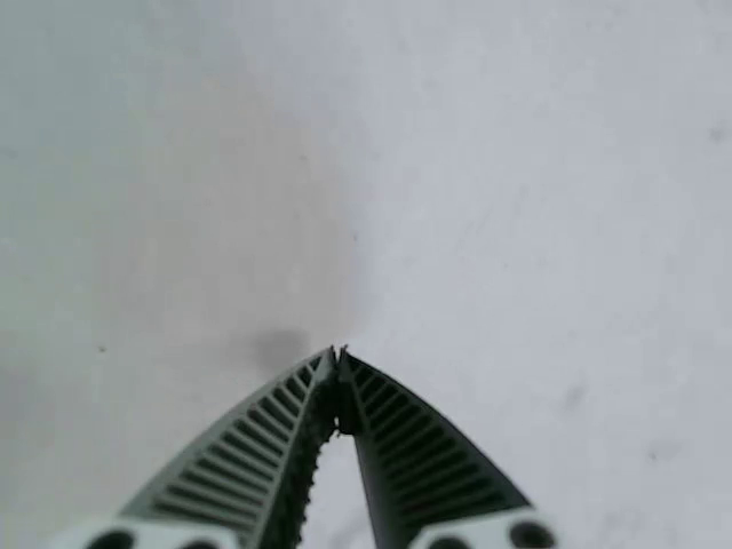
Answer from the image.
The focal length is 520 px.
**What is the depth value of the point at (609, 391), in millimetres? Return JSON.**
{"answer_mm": 138}

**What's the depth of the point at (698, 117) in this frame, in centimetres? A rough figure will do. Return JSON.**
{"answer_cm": 13}

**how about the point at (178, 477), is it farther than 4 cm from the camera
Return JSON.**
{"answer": true}

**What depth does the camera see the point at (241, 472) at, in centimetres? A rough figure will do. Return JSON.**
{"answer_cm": 9}

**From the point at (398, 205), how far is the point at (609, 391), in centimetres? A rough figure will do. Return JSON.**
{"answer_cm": 8}

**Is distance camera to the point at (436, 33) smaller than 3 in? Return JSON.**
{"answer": false}

